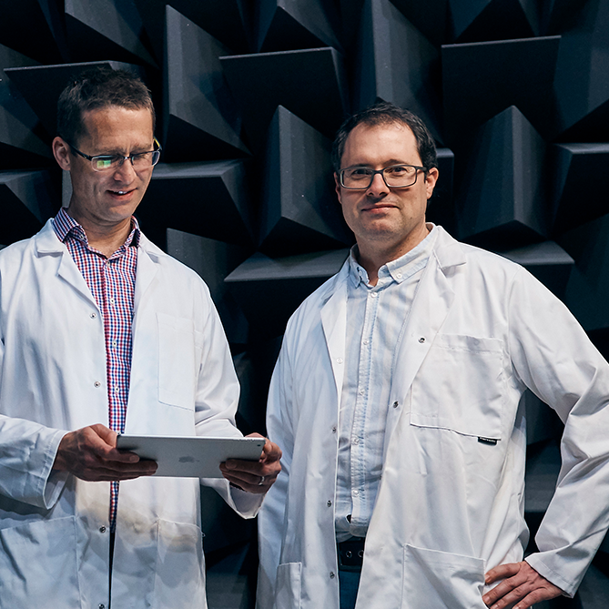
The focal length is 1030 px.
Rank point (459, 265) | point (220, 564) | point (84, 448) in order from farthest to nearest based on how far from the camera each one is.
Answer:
point (220, 564) → point (459, 265) → point (84, 448)

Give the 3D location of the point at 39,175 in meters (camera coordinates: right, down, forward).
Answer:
(-0.68, -0.33, 2.64)

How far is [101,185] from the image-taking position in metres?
1.90

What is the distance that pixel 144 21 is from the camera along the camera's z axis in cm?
267

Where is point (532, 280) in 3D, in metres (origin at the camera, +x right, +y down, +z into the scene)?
(0.41, -0.04, 1.90)

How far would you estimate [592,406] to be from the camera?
1.79 meters

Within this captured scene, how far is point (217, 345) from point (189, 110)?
2.53 feet

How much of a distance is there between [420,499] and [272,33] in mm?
1348

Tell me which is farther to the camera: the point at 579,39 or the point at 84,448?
the point at 579,39

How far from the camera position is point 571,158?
96.4 inches

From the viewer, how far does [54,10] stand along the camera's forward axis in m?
2.74

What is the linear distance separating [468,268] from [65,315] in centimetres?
73

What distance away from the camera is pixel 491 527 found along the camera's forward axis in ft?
5.75

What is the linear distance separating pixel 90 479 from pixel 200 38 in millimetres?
1387

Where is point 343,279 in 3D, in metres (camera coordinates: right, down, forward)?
(0.07, -0.05, 2.00)

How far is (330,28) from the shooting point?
8.67ft

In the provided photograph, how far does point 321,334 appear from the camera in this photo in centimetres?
195

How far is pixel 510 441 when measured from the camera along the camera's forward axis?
71.7 inches

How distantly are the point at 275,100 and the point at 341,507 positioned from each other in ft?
3.84

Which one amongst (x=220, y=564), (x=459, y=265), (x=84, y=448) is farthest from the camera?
(x=220, y=564)

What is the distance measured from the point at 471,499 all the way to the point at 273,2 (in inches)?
55.5

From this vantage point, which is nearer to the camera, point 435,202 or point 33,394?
point 33,394

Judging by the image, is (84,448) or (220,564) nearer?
(84,448)
